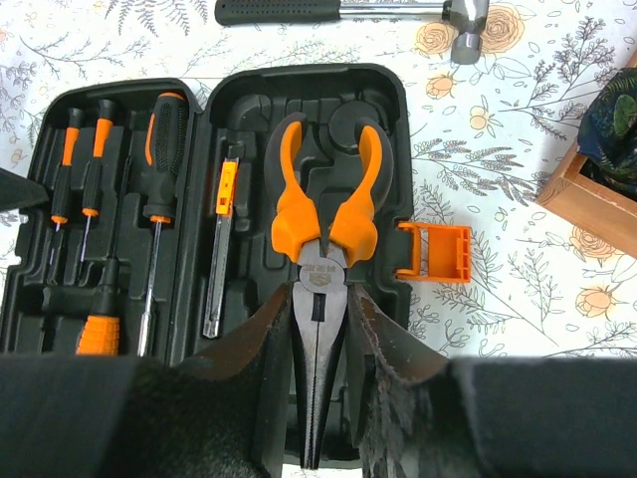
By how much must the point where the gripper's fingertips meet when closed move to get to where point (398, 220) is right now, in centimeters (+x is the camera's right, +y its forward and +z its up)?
(4.7, 8.5, 3.2)

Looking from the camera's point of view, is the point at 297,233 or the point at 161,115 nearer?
the point at 297,233

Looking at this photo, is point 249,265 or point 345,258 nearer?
point 345,258

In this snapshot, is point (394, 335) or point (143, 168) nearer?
point (394, 335)

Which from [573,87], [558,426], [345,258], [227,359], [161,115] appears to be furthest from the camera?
[161,115]

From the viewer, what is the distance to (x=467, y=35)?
26.0 centimetres

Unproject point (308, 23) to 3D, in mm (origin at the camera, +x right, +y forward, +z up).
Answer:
(-11, 311, 177)

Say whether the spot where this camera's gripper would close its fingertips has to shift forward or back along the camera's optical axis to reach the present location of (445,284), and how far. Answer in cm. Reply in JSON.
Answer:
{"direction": "forward", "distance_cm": 10.2}

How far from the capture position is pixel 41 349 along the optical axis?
288mm

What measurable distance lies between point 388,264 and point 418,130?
0.346ft

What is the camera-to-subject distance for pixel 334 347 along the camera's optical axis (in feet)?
0.399

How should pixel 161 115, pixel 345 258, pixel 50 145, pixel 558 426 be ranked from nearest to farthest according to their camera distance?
pixel 558 426 → pixel 345 258 → pixel 161 115 → pixel 50 145

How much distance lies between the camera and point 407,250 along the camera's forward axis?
0.229 metres

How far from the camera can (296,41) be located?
31.1cm

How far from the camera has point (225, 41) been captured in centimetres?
32.7

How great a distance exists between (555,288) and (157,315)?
0.262 m

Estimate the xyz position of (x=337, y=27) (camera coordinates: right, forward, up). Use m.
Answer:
(0.012, 0.304, 0.170)

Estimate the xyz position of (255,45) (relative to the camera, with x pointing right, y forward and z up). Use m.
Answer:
(-0.055, 0.319, 0.163)

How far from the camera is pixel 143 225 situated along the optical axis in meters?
0.287

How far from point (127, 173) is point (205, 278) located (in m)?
0.108

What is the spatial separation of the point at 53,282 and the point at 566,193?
0.354 m

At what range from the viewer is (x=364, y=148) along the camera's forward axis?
0.174m

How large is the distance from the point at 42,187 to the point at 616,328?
414 mm

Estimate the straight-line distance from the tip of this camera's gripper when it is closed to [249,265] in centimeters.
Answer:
13.3

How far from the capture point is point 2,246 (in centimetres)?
34.4

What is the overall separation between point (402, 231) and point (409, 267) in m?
0.022

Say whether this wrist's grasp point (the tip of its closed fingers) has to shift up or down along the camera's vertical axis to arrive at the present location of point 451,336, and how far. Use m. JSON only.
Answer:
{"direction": "down", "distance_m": 0.040}
